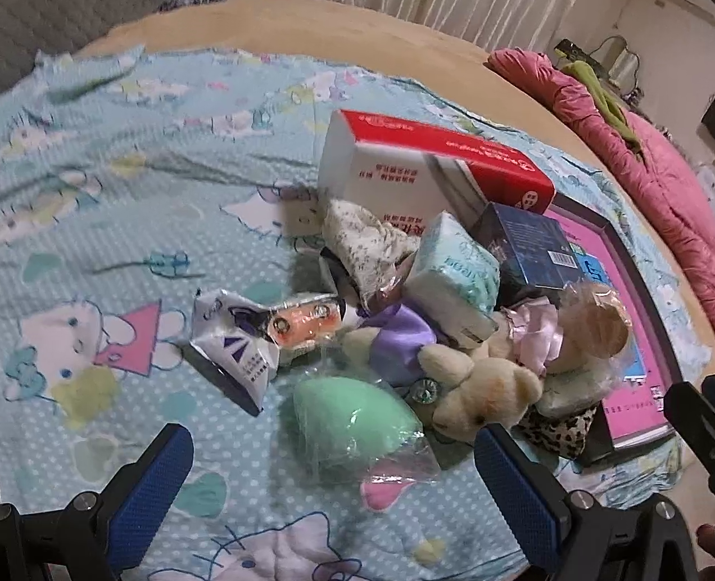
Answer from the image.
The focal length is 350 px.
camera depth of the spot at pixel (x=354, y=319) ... 18.6 centimetres.
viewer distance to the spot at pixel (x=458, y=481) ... 16.6 centimetres.
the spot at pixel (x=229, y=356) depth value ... 15.5 centimetres.
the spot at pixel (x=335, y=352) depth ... 17.9 centimetres.
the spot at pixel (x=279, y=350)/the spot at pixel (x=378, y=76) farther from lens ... The spot at pixel (x=378, y=76).
